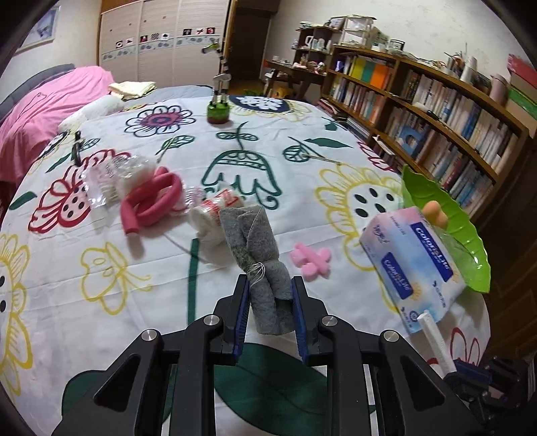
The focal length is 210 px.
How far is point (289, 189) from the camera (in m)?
0.25
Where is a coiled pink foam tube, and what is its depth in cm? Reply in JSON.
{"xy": [151, 201], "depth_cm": 18.3}
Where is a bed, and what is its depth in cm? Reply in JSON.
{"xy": [101, 302], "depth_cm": 12.3}
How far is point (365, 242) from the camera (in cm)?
20.5
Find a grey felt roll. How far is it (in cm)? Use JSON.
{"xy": [258, 248], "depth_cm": 11.7}
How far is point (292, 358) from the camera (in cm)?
13.2
